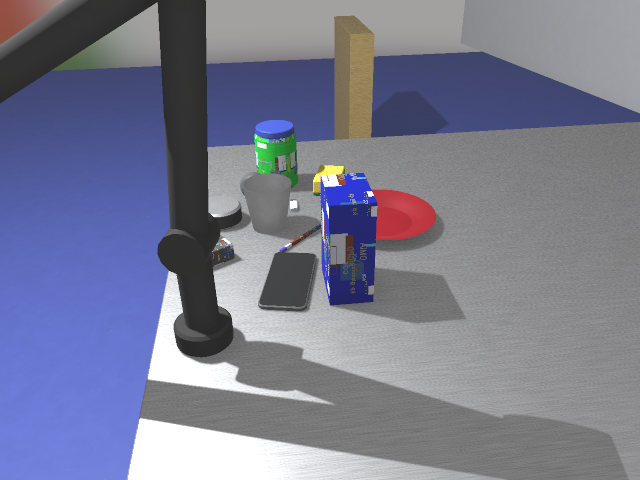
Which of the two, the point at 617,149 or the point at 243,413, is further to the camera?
the point at 617,149

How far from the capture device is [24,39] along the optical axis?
56.2cm

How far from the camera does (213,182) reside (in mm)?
1229

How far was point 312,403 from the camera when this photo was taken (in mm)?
675

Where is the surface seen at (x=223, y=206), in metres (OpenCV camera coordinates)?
(-0.182, -0.063, 1.052)

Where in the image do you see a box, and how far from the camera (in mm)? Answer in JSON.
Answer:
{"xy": [348, 238], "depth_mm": 783}

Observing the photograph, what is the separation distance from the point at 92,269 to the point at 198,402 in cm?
172.4

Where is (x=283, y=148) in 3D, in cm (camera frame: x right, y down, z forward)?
(-7.4, -18.6, 113.3)

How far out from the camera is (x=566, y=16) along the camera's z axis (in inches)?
168.78

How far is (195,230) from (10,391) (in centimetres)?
134.6

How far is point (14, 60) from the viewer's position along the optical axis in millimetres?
569

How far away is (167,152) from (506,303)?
1.762 ft

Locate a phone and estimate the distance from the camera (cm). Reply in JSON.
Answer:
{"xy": [288, 282], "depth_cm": 88.0}

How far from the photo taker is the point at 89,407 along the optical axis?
1.603 meters

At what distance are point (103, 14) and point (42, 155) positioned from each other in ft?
10.182

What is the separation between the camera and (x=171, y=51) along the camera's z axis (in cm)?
55.5

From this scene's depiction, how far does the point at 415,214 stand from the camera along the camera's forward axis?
106.9cm

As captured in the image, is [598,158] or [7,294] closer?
[598,158]

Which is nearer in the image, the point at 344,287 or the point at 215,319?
the point at 215,319
